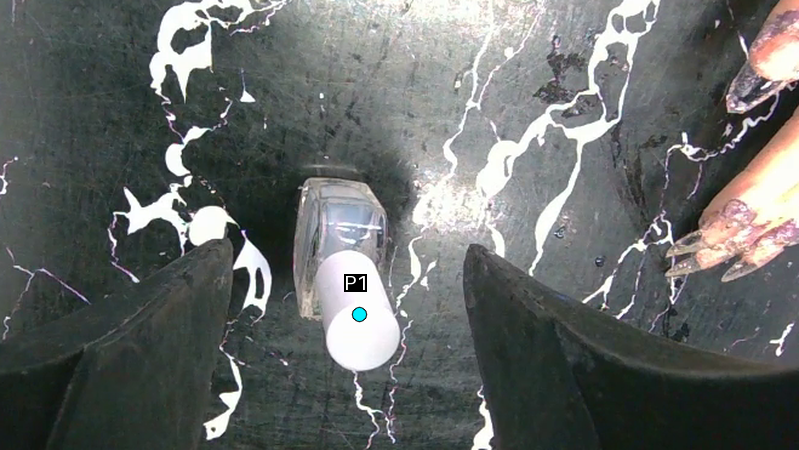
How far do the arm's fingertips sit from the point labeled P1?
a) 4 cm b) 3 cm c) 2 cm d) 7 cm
a
